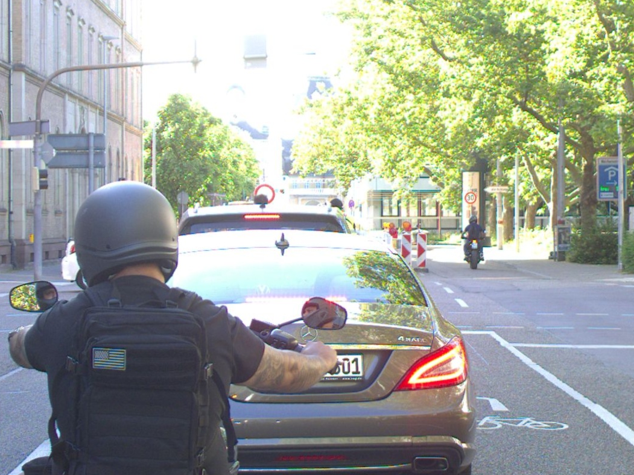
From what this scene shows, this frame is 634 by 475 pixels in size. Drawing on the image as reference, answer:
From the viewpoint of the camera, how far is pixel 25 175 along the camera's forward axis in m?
60.1

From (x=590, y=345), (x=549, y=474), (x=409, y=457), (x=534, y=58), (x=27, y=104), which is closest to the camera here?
(x=409, y=457)

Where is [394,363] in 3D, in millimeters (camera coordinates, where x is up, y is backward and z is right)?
(-596, -9792, 365)

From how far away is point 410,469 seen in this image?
31.9 ft

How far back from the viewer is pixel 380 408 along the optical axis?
9.72m

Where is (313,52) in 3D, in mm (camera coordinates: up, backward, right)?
(4619, -51789, -92)

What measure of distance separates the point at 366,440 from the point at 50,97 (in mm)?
54456

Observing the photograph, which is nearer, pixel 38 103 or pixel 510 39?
pixel 38 103

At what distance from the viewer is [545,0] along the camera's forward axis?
196ft

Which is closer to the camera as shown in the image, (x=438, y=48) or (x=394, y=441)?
(x=394, y=441)

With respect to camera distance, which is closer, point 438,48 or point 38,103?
point 38,103

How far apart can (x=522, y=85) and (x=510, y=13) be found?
5.27m

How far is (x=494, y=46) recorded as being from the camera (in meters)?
70.3

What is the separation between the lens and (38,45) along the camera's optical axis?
6082 cm

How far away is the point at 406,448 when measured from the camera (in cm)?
965

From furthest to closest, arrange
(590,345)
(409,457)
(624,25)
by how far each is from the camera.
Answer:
(624,25) → (590,345) → (409,457)

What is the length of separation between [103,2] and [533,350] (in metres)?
54.4

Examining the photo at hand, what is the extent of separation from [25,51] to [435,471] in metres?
51.4

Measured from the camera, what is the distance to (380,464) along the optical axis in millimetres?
9660

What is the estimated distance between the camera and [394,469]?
31.6 feet

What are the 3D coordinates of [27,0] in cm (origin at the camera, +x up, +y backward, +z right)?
(689, -6053, -846)

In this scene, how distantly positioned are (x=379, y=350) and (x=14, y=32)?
49583mm

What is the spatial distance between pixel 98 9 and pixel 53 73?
1262 cm
